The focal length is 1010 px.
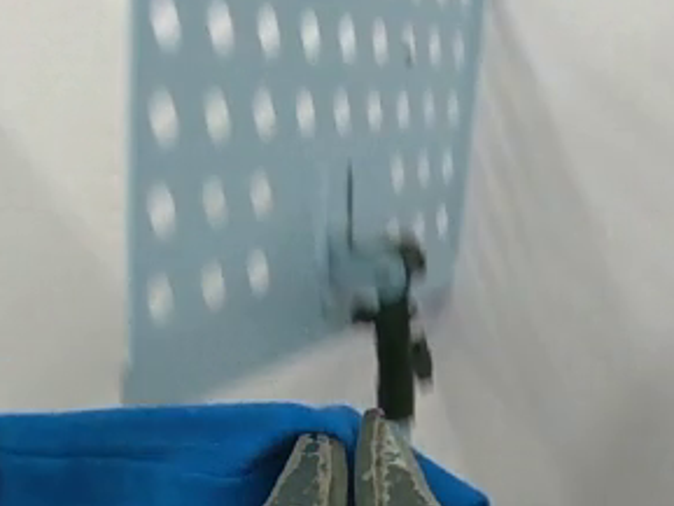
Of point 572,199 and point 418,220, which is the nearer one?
point 418,220

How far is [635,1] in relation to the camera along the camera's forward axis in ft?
2.362

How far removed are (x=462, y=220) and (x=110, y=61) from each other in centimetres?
33.7

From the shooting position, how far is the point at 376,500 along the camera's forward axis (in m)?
0.107

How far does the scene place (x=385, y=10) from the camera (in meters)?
0.629

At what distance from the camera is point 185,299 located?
49.6 cm

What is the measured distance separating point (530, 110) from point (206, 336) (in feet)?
1.172

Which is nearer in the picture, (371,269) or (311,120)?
(311,120)

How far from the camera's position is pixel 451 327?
81.8cm

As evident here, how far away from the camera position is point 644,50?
723mm

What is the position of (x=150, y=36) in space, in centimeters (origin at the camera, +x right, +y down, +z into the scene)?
(-8.1, -9.4, 45.1)

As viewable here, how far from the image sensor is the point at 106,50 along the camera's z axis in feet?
2.902

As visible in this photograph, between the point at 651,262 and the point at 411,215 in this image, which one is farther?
the point at 651,262

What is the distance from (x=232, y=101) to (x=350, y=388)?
40.8 centimetres

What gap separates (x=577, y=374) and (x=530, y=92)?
0.725 ft

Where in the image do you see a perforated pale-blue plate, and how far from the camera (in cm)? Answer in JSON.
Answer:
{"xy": [297, 115], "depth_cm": 55.8}

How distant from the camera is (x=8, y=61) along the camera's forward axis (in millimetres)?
922

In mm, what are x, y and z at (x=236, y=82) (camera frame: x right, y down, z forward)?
(-49, -83, 507)
